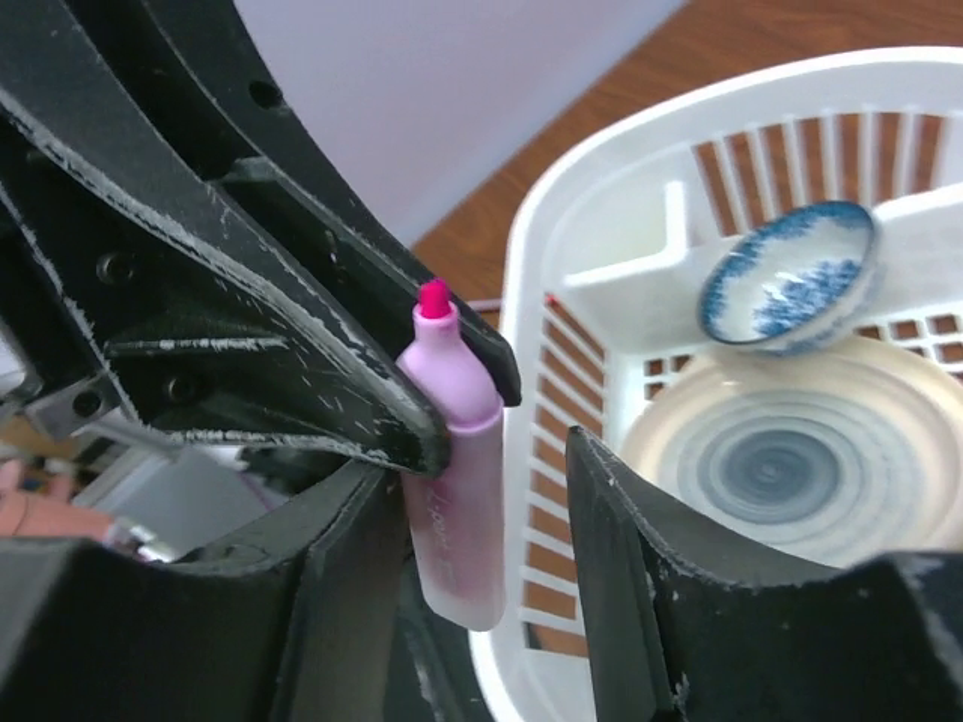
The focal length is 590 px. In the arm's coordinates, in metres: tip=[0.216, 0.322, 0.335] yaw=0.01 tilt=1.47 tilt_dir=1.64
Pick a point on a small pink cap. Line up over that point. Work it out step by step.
Small pink cap: at (432, 297)
Spot straight below the gripper: (487, 441)
Offset right in the picture ≈ 0.022 m (measured parallel to the ground, though from here the point appears left of the landing spot)
Offset up in the picture ≈ -0.003 m
Picture right, in the arm's axes = (cos(yaw), sin(yaw)) = (cos(0.01), sin(0.01)) = (1.000, 0.010)
Picture up, in the arm's axes = (-sin(yaw), cos(yaw)) = (-0.010, 1.000)
Move = offset right · picture right + offset up · picture up = 0.022 · (1.000, 0.010) + (-0.003) · (-0.010, 1.000) = (0.022, -0.003) m
Goal = tip + move = (0.216, 0.322) + (0.022, -0.003) = (0.238, 0.319) m
Distance to move = √(0.022² + (-0.003)²) = 0.022 m
Already lined up (within 0.02 m)? 0.022 ≥ 0.02, so no
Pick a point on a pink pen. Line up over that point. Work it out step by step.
Pink pen: at (456, 515)
Spot straight below the gripper: (487, 441)
Offset right in the picture ≈ 0.004 m
Offset up in the picture ≈ -0.026 m
Picture right, in the arm's axes = (cos(yaw), sin(yaw)) = (cos(0.01), sin(0.01)) = (1.000, 0.010)
Picture up, in the arm's axes = (-sin(yaw), cos(yaw)) = (-0.010, 1.000)
Move = offset right · picture right + offset up · picture up = 0.004 · (1.000, 0.010) + (-0.026) · (-0.010, 1.000) = (0.004, -0.026) m
Goal = tip + move = (0.216, 0.322) + (0.004, -0.026) = (0.220, 0.296) m
Distance to move = √(0.004² + (-0.026)²) = 0.026 m
Already lined up (within 0.02 m)? 0.026 ≥ 0.02, so no
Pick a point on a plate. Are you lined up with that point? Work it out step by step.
Plate: at (823, 455)
Spot straight below the gripper: (487, 441)
Offset right in the picture ≈ 0.081 m
Offset up in the picture ≈ 0.080 m (measured parallel to the ground, though from here the point appears below the landing spot)
Picture right, in the arm's axes = (cos(yaw), sin(yaw)) = (cos(0.01), sin(0.01)) = (1.000, 0.010)
Picture up, in the arm's axes = (-sin(yaw), cos(yaw)) = (-0.010, 1.000)
Move = offset right · picture right + offset up · picture up = 0.081 · (1.000, 0.010) + 0.080 · (-0.010, 1.000) = (0.080, 0.081) m
Goal = tip + move = (0.216, 0.322) + (0.080, 0.081) = (0.296, 0.403) m
Distance to move = √(0.080² + 0.081²) = 0.114 m
Lined up (within 0.02 m)? 0.114 ≥ 0.02, so no
